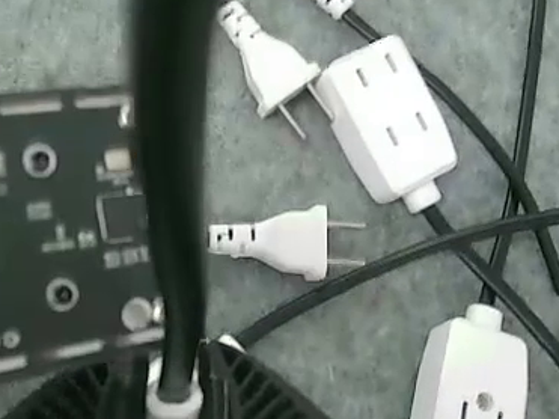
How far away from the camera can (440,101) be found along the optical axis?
0.256 m

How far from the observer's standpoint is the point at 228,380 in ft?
0.375

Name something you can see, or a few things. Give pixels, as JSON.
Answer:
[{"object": "black cord", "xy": [174, 107]}]

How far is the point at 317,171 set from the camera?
0.240 metres

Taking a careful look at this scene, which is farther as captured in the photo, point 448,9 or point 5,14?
point 448,9

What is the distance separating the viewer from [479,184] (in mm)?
253

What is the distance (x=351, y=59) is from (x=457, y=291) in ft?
0.289

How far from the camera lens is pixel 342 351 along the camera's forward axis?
0.752 ft

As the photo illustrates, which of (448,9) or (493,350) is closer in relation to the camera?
(493,350)

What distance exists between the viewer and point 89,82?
22.8cm

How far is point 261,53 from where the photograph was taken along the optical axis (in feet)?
0.760

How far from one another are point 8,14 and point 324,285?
0.141 meters

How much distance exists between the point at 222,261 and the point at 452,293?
0.269ft

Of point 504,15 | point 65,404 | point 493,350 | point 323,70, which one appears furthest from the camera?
point 504,15

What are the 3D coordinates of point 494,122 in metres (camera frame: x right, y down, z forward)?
(0.079, -0.032, 0.260)

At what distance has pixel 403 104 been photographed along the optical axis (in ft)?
0.751

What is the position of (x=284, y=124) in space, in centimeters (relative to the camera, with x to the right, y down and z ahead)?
(0.1, -3.0, 24.1)
